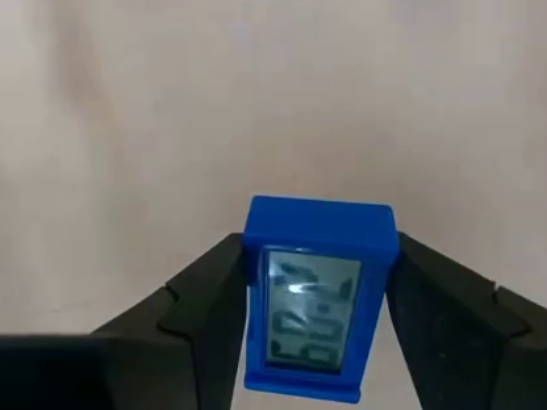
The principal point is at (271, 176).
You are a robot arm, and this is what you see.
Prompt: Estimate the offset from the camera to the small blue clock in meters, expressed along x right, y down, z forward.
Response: 0.011, 0.015, 0.093

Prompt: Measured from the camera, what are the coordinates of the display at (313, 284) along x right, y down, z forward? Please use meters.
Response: 0.009, 0.025, 0.098

